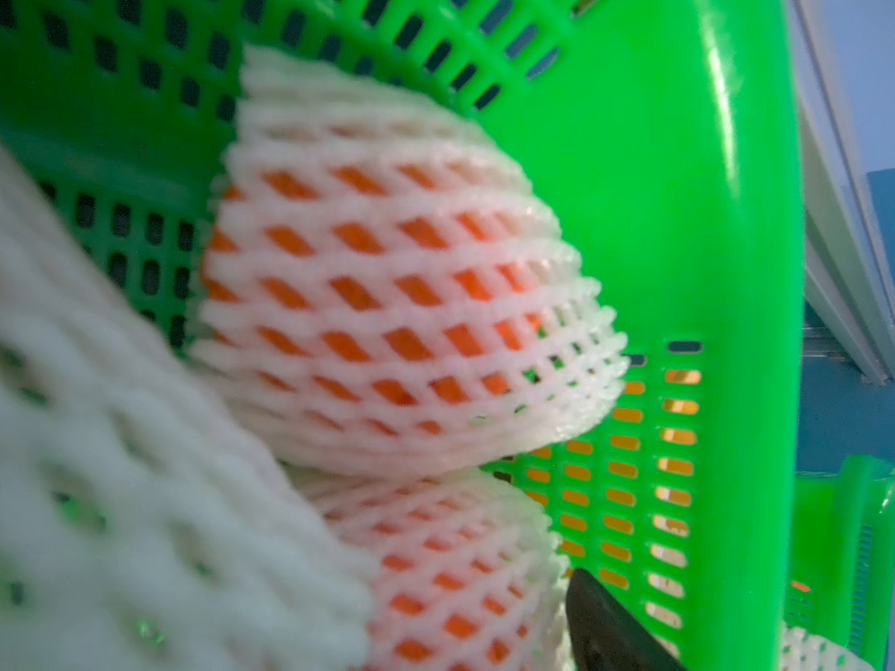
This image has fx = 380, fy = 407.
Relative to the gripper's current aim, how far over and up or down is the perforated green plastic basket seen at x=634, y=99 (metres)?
right by 0.047 and up by 0.097
